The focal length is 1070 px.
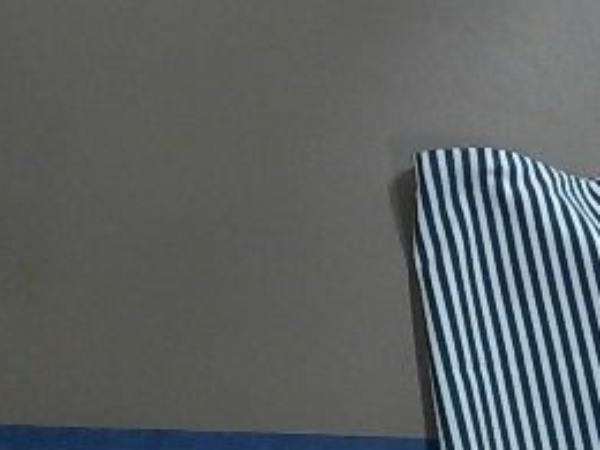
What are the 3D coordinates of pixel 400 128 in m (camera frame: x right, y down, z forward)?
(0.041, -0.040, 0.439)

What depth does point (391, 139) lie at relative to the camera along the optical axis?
0.437 m

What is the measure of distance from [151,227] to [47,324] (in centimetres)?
4.9

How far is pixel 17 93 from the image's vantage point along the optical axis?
42.0 cm

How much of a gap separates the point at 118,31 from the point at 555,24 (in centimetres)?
18.7

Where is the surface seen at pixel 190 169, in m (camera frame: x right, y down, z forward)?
(-0.041, -0.022, 0.421)

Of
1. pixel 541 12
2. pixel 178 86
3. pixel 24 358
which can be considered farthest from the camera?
pixel 541 12

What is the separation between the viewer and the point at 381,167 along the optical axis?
1.420 ft

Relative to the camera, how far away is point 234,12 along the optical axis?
1.455ft

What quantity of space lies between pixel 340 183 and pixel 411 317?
6.0 centimetres

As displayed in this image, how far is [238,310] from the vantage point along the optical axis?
0.407 m

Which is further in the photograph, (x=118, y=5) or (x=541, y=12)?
(x=541, y=12)

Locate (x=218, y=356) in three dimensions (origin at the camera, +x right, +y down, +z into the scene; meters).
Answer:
(-0.029, 0.047, 0.401)

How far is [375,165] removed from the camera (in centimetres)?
43.2

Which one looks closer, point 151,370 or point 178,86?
point 151,370

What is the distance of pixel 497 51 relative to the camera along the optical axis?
17.96 inches

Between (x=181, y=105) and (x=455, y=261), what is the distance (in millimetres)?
124

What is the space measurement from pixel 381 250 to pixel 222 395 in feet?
0.267

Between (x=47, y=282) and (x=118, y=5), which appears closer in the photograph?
(x=47, y=282)

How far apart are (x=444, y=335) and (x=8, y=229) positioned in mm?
164

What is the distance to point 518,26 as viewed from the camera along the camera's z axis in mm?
462

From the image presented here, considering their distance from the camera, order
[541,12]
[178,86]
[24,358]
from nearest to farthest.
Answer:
[24,358]
[178,86]
[541,12]

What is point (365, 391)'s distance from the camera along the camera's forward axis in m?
0.405
